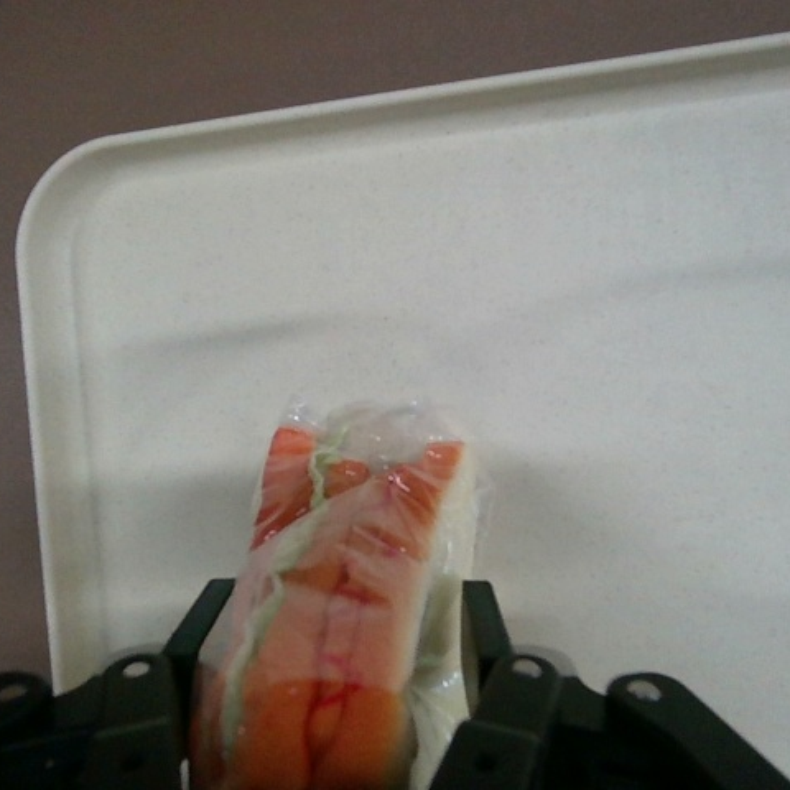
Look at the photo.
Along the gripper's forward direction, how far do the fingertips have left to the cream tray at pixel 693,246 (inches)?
1.0 in
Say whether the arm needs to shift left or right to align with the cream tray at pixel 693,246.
right
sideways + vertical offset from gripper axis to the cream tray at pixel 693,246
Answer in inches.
right 3.7 in / up 3.6 in
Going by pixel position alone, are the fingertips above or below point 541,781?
above
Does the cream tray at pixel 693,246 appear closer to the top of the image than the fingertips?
yes
